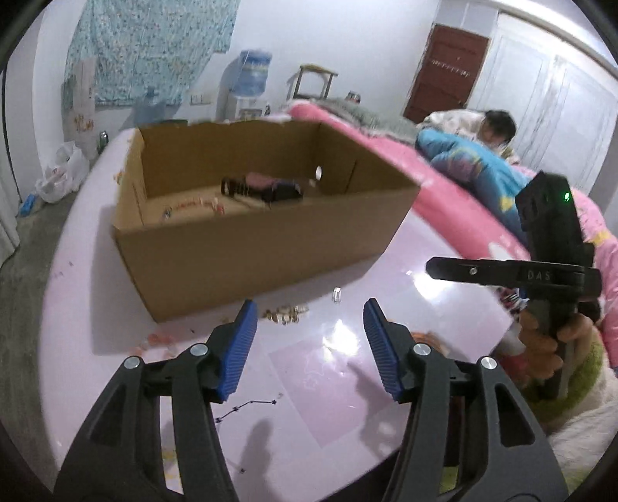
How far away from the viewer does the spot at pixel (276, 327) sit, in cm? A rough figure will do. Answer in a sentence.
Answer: The camera is 21 cm from the spot at pixel (276, 327).
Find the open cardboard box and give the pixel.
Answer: (247, 236)
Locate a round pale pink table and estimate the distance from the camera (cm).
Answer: (348, 372), 20 cm
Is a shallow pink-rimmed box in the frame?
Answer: No.
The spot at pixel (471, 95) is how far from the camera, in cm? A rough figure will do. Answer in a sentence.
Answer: The depth is 186 cm.
